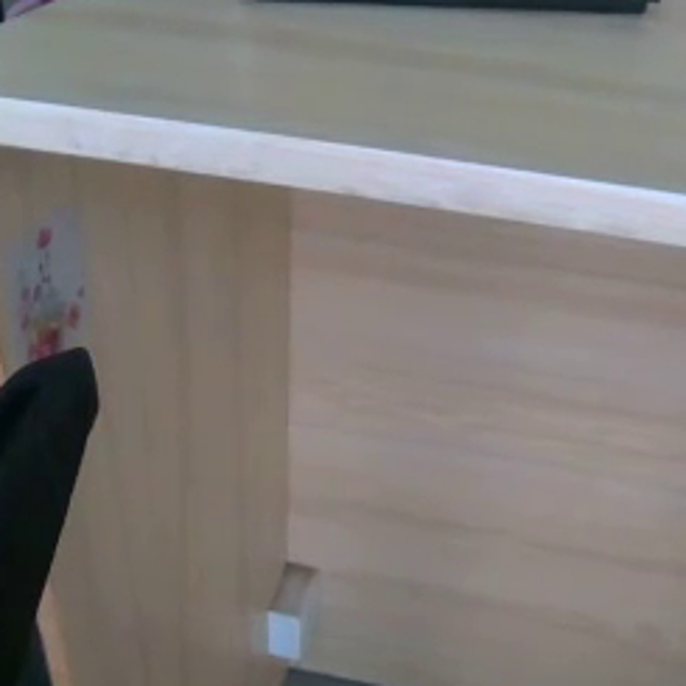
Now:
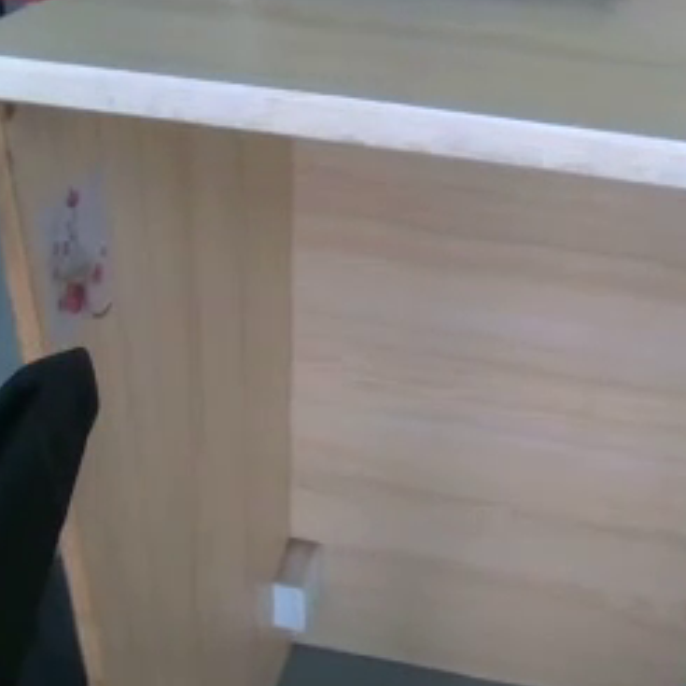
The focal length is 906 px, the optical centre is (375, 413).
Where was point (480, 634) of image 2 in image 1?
[483, 662]
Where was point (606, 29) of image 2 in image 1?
[635, 56]
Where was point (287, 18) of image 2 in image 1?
[281, 43]
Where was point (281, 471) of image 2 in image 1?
[278, 498]
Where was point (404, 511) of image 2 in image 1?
[406, 538]
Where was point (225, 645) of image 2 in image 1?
[217, 682]
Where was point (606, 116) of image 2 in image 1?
[640, 167]
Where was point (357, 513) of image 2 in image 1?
[356, 539]
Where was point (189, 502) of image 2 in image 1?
[177, 544]
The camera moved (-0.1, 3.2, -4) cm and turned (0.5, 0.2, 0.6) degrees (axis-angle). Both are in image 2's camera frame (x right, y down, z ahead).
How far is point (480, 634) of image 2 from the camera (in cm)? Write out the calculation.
In image 1: (483, 662)
Lens distortion: small
With the camera's turn undone = (483, 662) rotated by (-0.5, -0.2, -0.6) degrees = (483, 669)
Shift in y = 669 - 634 = 35 px
Pixels from centre = 669 - 413 = 256 px
Depth = (focal length * move down - pixels from centre * move ahead) / shift = (906 * 3.2 - 256 * (-4)) / 35 = (2899.2 - (-1024)) / 35 = 3923.2 / 35 = 112.1 cm
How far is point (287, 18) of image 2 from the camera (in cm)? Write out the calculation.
In image 1: (281, 43)
Lens distortion: small
With the camera's turn undone = (281, 43) rotated by (-0.5, -0.2, -0.6) degrees = (274, 53)
Shift in y = 53 - 18 = 35 px
Pixels from centre = 53 - 413 = -360 px
Depth = (focal length * move down - pixels from centre * move ahead) / shift = (906 * 3.2 - (-360) * (-4)) / 35 = (2899.2 - 1440) / 35 = 1459.2 / 35 = 41.7 cm
